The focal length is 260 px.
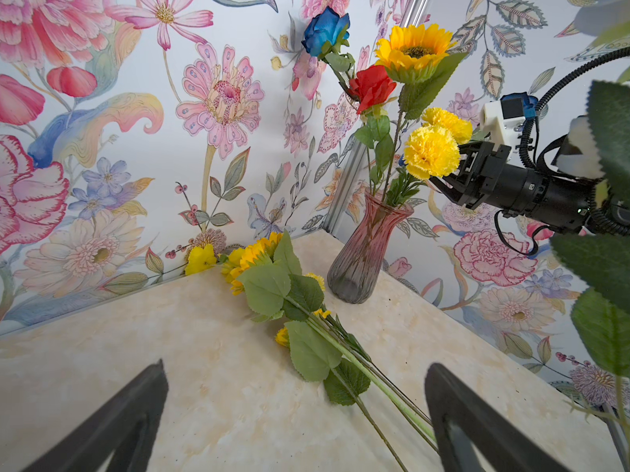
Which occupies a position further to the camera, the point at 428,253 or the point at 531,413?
the point at 428,253

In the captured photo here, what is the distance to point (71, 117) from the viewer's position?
0.257 metres

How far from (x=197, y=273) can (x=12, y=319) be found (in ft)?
0.783

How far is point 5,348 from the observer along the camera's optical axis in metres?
0.274

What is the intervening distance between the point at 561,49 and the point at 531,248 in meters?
0.384

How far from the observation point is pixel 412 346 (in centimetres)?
53.8

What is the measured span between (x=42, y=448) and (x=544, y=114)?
0.915m

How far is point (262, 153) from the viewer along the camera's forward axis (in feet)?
1.645

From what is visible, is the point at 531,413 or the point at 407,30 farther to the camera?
the point at 531,413

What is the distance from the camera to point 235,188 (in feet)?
1.602

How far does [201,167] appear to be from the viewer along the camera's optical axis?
0.408 m

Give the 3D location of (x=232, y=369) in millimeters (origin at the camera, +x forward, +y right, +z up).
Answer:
(359, -114, -171)

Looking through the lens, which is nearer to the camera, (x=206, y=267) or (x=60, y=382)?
(x=60, y=382)

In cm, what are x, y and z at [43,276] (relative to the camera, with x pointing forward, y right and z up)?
(30.4, -33.6, -4.7)

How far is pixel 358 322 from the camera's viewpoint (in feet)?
1.760

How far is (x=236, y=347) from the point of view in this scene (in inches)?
15.27

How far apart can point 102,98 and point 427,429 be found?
56.0 centimetres
